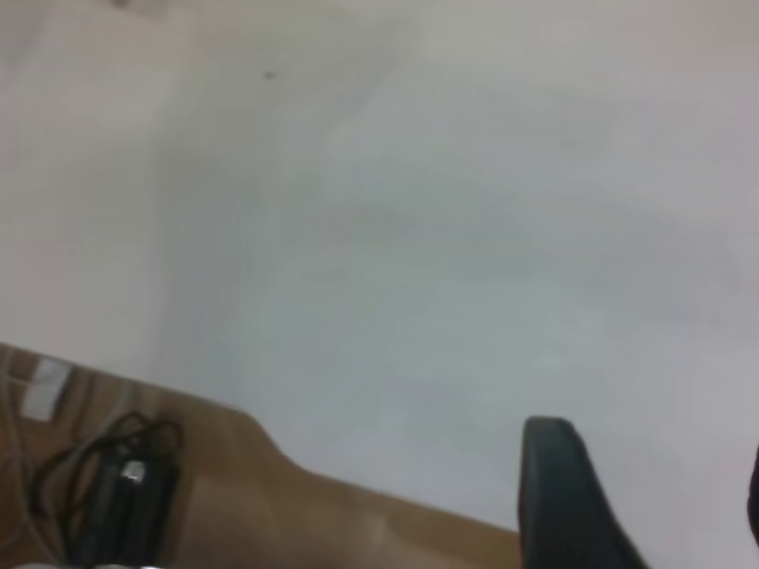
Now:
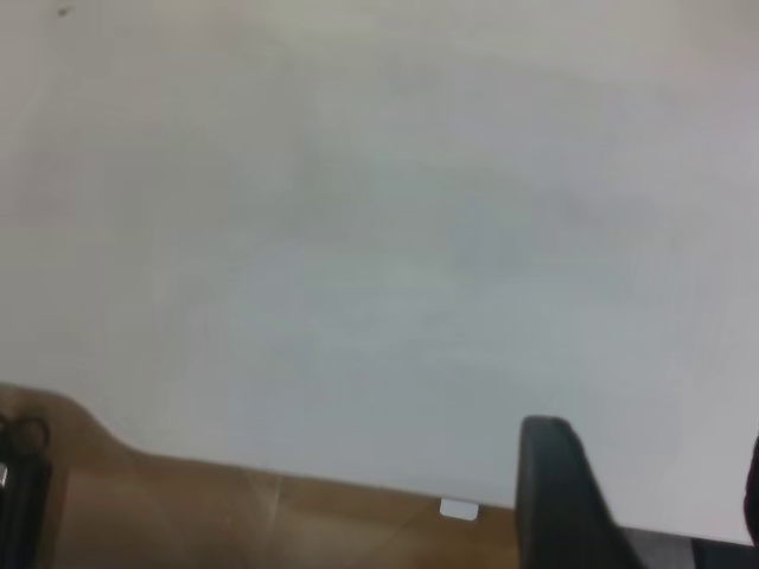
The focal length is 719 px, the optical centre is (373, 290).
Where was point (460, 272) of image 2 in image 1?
[611, 330]
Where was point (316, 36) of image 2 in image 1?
[484, 100]
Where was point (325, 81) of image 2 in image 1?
[490, 142]
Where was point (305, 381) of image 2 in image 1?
[455, 420]
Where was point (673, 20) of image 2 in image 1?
out of view
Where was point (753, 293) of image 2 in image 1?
out of view
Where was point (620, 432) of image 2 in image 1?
out of view
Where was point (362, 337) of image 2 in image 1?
[511, 384]
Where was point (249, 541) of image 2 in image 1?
[356, 563]
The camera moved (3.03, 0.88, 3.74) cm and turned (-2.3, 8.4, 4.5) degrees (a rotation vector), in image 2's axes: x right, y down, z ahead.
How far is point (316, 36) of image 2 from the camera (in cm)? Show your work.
In image 1: (484, 100)
Lens distortion: small
Corrected for the turn = (484, 100) rotated by (2.3, -8.4, -4.5) degrees = (362, 67)
Disparity in x = 362 - 316 = 46 px
Pixels from centre = 362 - 373 = -11 px
Depth = (focal length * move right - pixels from centre * move ahead) / disparity = (719 * 3.03 - (-11) * 3.74) / 46 = (2178.57 - (-41.14)) / 46 = 2219.71 / 46 = 48.3 cm
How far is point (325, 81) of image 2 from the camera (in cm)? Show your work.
In image 1: (490, 142)
Lens distortion: small
Corrected for the turn = (490, 142) rotated by (2.3, -8.4, -4.5) degrees = (371, 109)
Disparity in x = 371 - 325 = 46 px
Pixels from centre = 371 - 373 = -2 px
Depth = (focal length * move right - pixels from centre * move ahead) / disparity = (719 * 3.03 - (-2) * 3.74) / 46 = (2178.57 - (-7.48)) / 46 = 2186.05 / 46 = 47.5 cm
